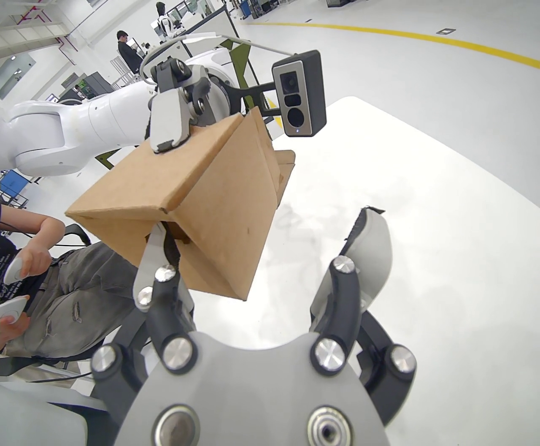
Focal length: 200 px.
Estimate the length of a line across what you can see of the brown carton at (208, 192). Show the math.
Actual span ≈ 11.5 cm
Edges: (121, 162), (273, 216)
Span in the image = √((273 − 121)² + (216 − 162)²) = 161 px
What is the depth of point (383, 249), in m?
0.079
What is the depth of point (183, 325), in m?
0.065
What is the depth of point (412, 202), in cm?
29.1
